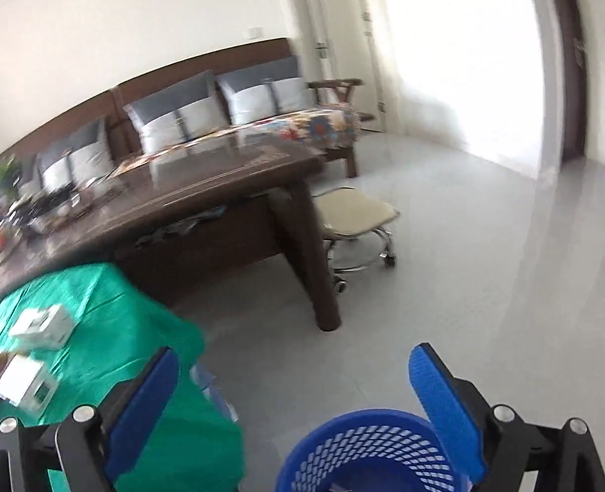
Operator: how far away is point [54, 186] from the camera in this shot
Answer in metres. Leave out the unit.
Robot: 1.52
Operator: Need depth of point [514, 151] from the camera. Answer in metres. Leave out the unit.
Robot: 1.63
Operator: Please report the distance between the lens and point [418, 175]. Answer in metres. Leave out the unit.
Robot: 1.74
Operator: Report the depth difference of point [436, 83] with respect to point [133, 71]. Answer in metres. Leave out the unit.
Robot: 0.35
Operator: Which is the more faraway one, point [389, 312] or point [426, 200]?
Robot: point [426, 200]
